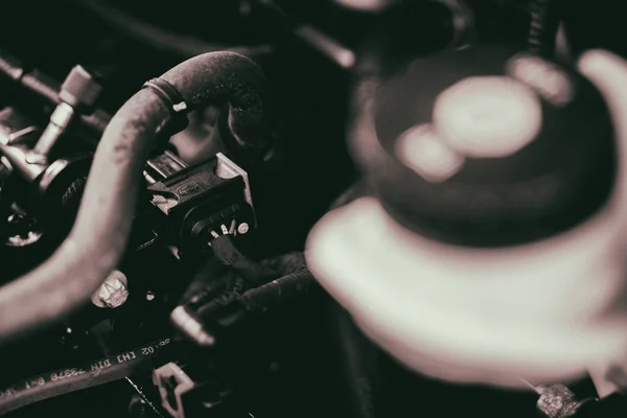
To grasp the black cable at pixel (278, 292), the gripper must open about 9 mm.
A gripper closing on the metal bolt at pixel (112, 291) needs an opening of about 16 mm.
A grasp on the black plastic component at pixel (486, 182) requires a jaw opening of about 67 mm.
The estimated distance from the black plastic component at pixel (486, 182) to the black cable at pixel (278, 292) is 167 mm.
